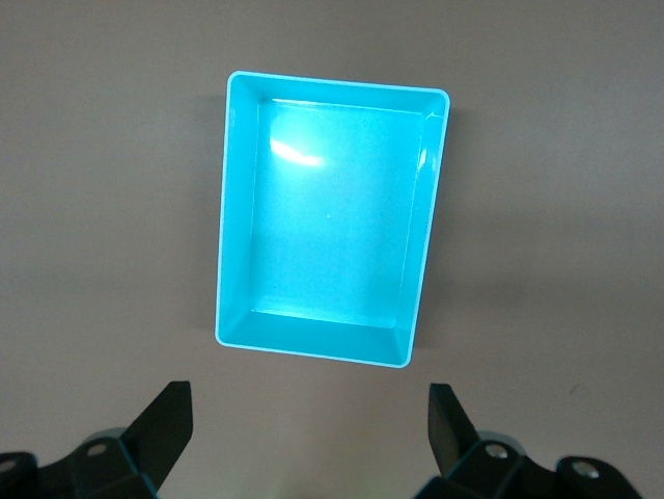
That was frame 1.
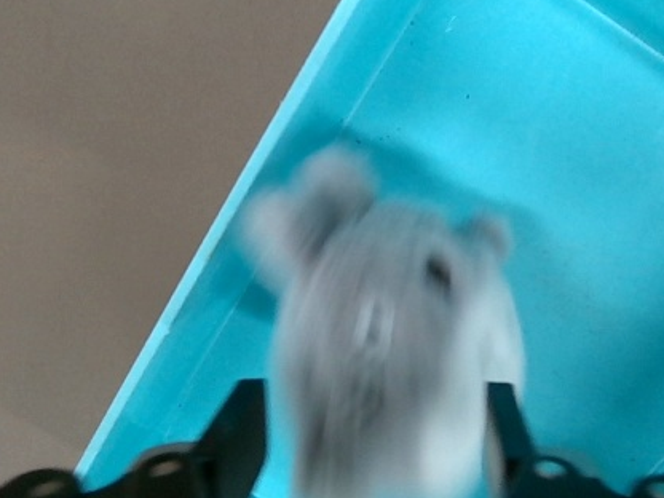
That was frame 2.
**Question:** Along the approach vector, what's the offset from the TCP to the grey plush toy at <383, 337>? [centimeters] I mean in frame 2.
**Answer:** 1.6 cm

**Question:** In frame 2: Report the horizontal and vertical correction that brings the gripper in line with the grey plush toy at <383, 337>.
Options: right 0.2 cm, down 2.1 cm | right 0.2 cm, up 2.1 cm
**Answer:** right 0.2 cm, up 2.1 cm

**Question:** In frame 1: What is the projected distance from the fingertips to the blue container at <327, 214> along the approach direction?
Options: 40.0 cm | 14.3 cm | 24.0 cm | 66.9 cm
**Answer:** 40.0 cm

